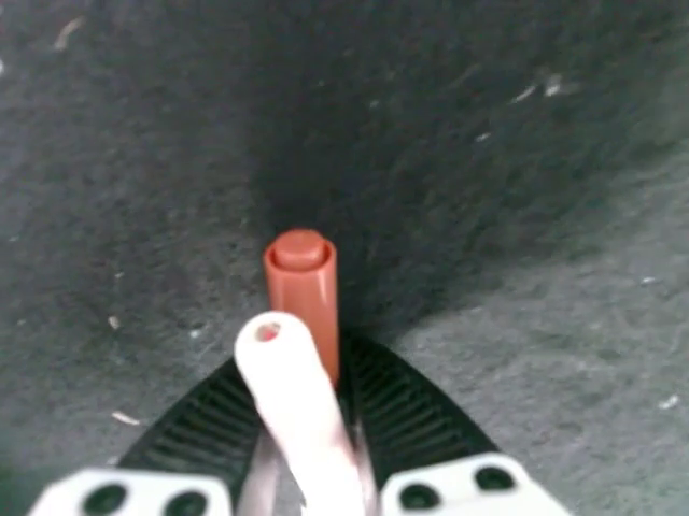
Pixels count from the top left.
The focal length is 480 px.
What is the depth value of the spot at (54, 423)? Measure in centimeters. Roughly 15.0 centimeters.
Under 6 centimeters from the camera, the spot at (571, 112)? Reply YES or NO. NO
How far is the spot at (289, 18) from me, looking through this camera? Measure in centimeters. It's roughly 9.3 centimeters from the lens.
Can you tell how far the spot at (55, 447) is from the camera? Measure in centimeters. I'd say 15.6 centimeters.
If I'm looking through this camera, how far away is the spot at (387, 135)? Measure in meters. Its depth is about 0.105 meters.
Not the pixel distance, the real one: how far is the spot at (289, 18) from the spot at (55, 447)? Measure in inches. It comes to 5.9 inches.
